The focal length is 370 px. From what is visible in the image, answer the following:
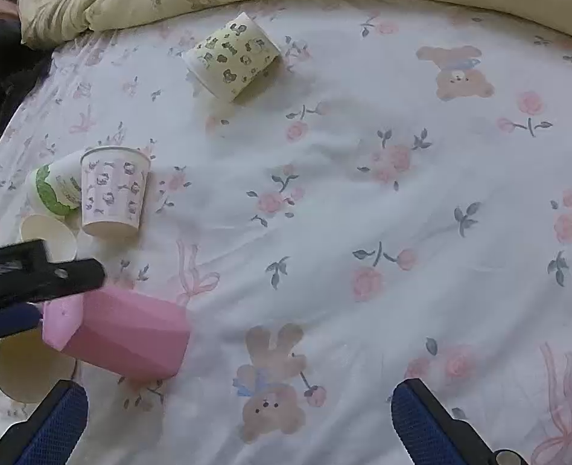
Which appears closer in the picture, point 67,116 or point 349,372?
point 349,372

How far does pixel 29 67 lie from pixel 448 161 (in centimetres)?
111.1

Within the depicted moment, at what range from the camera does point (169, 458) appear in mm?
220

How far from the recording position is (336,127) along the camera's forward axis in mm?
278

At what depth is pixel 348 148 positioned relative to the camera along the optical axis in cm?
26.7

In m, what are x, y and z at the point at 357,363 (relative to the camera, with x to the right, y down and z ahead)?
(0.042, 0.074, 0.202)

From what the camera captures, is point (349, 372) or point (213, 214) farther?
point (213, 214)

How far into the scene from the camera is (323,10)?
330 millimetres

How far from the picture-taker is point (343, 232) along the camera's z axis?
0.801 feet

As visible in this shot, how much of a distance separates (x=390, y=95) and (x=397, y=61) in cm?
3.6

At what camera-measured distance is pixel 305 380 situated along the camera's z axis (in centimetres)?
21.1

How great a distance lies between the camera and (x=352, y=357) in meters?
0.205

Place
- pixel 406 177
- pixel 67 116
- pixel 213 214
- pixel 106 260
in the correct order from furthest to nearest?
pixel 67 116 > pixel 106 260 > pixel 213 214 > pixel 406 177

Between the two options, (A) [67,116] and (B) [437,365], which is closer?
(B) [437,365]

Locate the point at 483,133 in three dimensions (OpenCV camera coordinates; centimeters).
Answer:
(13.3, -6.9, 21.9)

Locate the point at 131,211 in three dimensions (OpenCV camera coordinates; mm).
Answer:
(-134, -21, 307)

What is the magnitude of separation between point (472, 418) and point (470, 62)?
0.243 metres

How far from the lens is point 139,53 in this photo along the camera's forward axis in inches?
19.32

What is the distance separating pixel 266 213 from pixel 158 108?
0.225 meters

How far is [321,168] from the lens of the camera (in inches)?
10.69

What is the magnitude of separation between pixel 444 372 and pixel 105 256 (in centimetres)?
31.1

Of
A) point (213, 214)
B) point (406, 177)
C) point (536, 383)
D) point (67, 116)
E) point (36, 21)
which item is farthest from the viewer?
point (36, 21)

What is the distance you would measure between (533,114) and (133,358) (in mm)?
319
